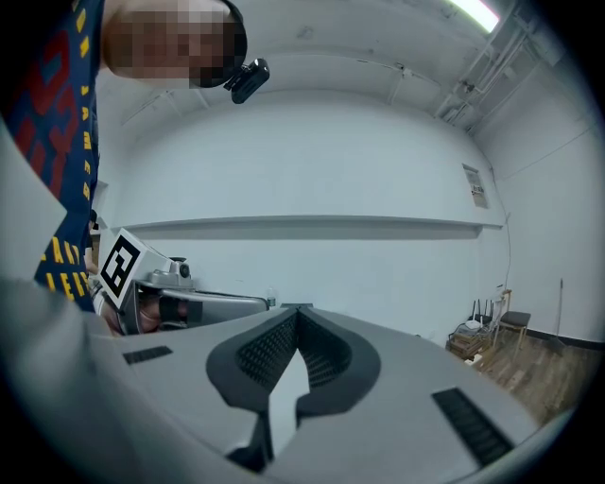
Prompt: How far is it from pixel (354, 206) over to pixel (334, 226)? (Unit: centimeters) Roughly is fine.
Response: Around 22 cm.

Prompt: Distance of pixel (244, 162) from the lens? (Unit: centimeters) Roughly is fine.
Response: Around 107 cm.

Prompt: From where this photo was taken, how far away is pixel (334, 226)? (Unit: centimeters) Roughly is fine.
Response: Around 112 cm.

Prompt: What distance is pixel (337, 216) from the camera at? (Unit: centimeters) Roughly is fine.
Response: Around 102 cm.

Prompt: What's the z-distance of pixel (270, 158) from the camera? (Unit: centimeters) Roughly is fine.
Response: Around 107 cm.

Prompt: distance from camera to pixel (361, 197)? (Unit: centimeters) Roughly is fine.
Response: Around 99 cm.

